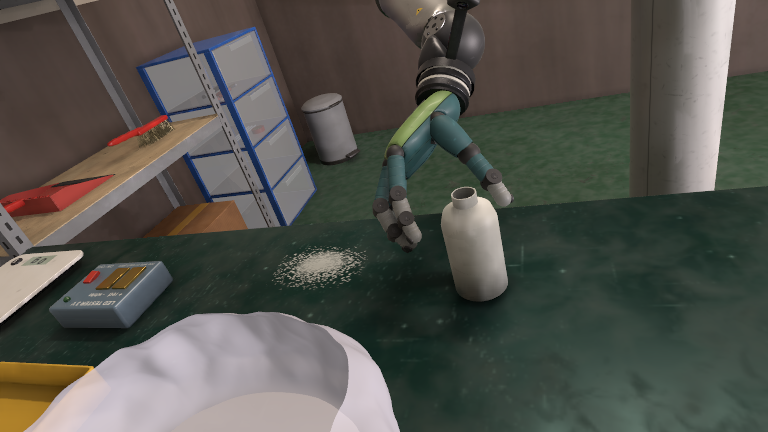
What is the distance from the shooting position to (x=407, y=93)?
2.927 meters

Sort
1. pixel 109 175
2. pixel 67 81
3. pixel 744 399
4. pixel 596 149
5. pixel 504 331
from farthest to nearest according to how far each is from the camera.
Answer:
pixel 596 149, pixel 67 81, pixel 109 175, pixel 504 331, pixel 744 399

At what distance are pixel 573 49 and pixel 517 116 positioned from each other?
45.4 centimetres

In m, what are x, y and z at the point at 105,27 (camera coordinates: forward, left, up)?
(1.849, 1.113, 0.753)

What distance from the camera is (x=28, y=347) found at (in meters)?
0.578

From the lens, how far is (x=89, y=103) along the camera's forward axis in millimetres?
1759

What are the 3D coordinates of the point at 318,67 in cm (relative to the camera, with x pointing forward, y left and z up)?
(298.0, 42.2, 95.6)

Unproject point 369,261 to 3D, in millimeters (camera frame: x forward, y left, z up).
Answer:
(544, 17, -54)

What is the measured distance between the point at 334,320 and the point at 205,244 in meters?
0.314

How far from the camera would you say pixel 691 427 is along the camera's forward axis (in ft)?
0.973

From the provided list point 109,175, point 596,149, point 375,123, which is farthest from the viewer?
point 375,123

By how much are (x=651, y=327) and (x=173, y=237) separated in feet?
2.187

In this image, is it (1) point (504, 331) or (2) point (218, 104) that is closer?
(1) point (504, 331)

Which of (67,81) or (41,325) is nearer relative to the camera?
(41,325)

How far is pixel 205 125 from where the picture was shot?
1.697 meters

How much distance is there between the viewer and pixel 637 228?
0.471m

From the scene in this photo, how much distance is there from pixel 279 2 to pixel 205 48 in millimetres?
1134

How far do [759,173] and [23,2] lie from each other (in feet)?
8.698

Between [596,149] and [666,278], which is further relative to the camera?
[596,149]

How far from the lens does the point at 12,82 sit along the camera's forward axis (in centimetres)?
151.1

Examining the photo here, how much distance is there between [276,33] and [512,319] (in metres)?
2.915

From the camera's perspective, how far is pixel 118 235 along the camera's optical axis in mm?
1830

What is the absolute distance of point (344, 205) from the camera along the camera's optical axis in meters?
2.331
